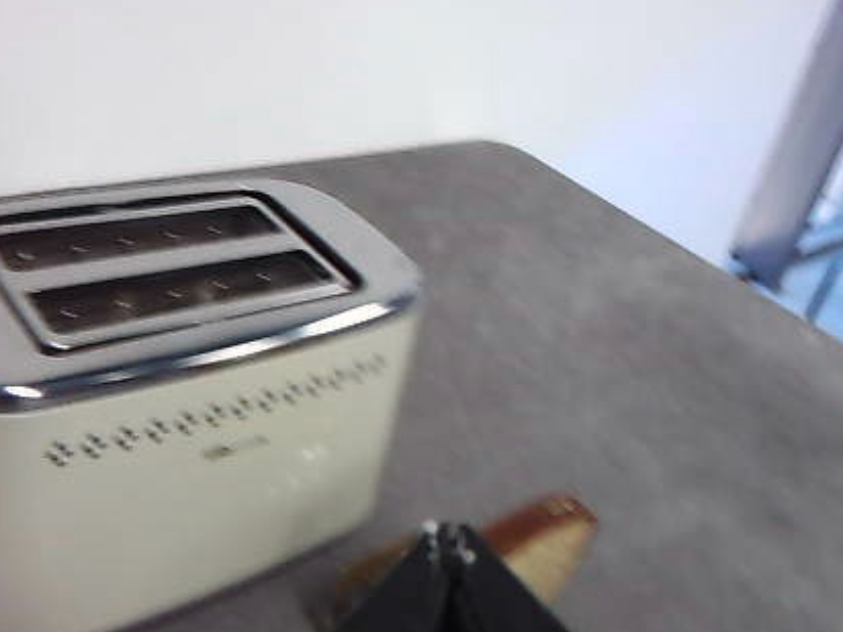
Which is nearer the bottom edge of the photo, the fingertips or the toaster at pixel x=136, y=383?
the fingertips
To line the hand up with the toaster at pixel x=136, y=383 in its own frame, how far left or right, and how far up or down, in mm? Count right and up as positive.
(-127, -66)
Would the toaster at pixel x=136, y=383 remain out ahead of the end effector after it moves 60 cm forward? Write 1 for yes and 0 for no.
0
